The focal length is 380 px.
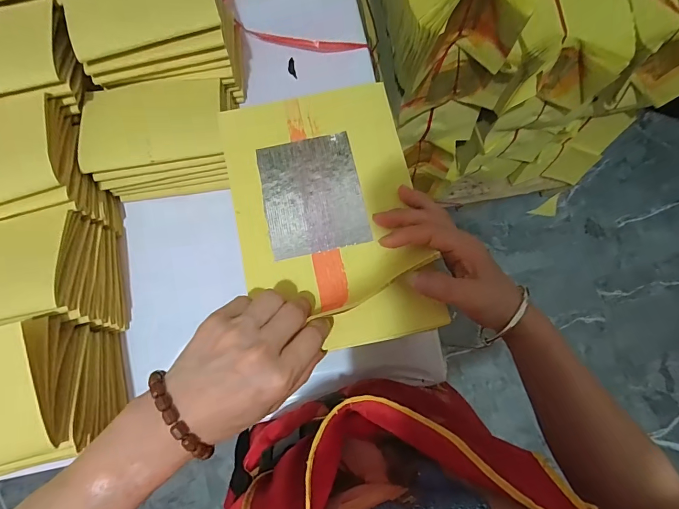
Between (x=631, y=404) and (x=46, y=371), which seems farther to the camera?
(x=631, y=404)

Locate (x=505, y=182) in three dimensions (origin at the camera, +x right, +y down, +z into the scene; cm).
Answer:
(59.7, -25.9, 137.5)

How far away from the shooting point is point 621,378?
1.359 m

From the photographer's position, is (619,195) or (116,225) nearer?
(116,225)

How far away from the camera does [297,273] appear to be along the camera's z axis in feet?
1.044

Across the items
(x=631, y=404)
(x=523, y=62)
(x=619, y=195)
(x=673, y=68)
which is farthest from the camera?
(x=619, y=195)

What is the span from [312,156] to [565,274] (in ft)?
4.566

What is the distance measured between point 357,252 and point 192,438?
17.7 cm

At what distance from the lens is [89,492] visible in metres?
0.215

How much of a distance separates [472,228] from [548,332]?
4.147 feet

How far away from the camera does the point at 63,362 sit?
35.9 centimetres

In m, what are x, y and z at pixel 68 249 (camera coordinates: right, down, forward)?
(-0.276, -0.005, 0.389)

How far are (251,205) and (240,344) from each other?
142 mm

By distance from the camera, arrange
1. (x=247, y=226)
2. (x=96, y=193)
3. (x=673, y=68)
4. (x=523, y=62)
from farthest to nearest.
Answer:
(x=673, y=68) > (x=523, y=62) > (x=96, y=193) > (x=247, y=226)

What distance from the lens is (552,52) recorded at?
711 millimetres

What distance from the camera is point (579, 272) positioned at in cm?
139.5

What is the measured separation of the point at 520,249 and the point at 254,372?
1.444 meters

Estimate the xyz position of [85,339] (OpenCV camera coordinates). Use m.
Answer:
(-0.263, 0.088, 0.397)

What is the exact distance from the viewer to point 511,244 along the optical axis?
4.800 feet

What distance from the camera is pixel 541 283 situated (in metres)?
1.474

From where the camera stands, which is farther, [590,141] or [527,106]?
[590,141]

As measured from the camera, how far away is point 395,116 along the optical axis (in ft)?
2.760

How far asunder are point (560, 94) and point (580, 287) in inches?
32.66
